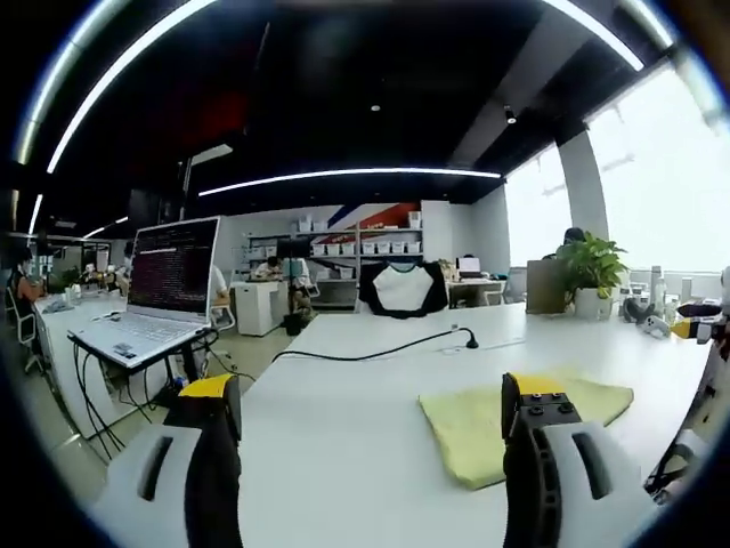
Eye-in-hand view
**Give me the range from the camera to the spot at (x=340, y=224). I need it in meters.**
5.54m

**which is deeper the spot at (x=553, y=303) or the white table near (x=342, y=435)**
The spot at (x=553, y=303)

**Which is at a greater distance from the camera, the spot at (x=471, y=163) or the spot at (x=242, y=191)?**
The spot at (x=242, y=191)

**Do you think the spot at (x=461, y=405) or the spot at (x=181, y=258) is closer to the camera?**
The spot at (x=461, y=405)

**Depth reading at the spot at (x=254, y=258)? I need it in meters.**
5.56m

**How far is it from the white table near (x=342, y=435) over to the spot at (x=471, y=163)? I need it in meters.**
4.53m

